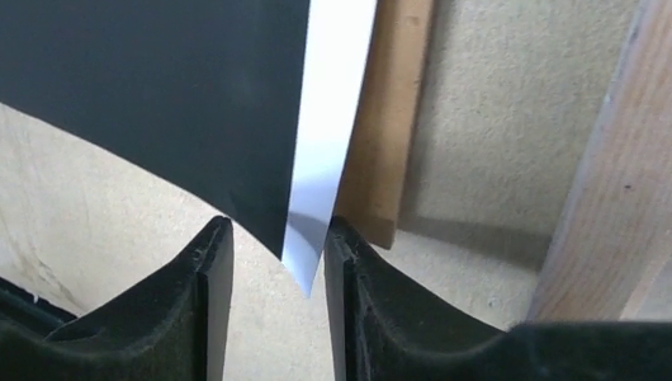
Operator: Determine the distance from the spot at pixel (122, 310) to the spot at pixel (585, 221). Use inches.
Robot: 3.1in.
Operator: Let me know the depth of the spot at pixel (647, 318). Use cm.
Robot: 13.3cm.
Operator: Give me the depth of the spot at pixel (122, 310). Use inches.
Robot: 3.2in.
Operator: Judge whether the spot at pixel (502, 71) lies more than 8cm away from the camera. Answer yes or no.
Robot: Yes.
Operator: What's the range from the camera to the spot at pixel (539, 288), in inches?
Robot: 4.5in.
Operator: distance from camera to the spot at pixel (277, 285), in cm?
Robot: 19.6cm.
